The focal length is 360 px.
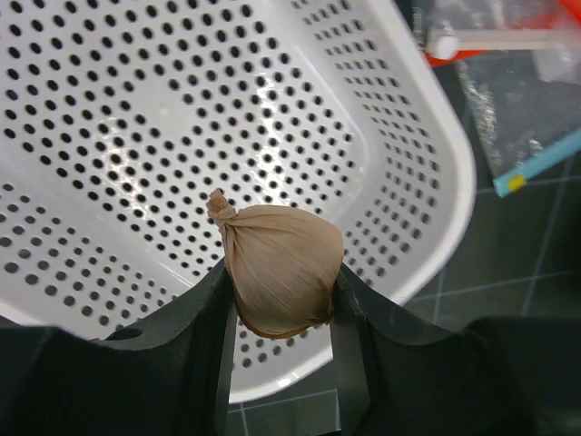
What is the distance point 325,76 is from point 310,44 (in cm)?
2.3

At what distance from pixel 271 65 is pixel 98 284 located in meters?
0.18

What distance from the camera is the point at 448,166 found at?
0.20m

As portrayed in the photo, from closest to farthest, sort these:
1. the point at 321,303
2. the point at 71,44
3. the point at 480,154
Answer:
the point at 321,303 < the point at 71,44 < the point at 480,154

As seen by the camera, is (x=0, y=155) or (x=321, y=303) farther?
(x=0, y=155)

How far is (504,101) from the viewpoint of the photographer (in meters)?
0.27

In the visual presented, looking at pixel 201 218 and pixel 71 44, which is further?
pixel 201 218

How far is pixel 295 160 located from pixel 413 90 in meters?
0.10

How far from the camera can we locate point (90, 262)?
0.23 m

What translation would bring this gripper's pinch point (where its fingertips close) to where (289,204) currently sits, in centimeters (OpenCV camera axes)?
(0.2, -3.0, 12.1)

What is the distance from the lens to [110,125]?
22.3 centimetres

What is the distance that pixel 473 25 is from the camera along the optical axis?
23.9 centimetres

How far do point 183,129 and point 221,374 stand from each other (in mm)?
179

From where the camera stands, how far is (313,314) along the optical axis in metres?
0.12

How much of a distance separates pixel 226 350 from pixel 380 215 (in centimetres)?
18.3

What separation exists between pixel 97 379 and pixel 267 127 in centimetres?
21.8

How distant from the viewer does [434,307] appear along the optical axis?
358 mm

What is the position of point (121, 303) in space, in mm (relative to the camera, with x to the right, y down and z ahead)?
(-111, 55, 232)

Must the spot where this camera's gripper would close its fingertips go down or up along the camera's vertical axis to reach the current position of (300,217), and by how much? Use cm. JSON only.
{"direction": "up", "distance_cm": 1.9}

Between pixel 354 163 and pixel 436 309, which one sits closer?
pixel 354 163

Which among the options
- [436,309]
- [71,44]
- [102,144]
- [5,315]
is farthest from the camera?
[436,309]

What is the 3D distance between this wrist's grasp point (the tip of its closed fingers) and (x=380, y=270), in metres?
0.12

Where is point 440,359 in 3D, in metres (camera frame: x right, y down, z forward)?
(0.019, 0.017, 0.044)

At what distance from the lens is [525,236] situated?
33.9 centimetres

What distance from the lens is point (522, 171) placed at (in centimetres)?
30.0

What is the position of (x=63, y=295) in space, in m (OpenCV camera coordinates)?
(-0.131, 0.044, 0.203)

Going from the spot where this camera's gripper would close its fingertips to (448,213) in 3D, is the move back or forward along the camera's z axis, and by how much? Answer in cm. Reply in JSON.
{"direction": "forward", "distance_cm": 6.3}
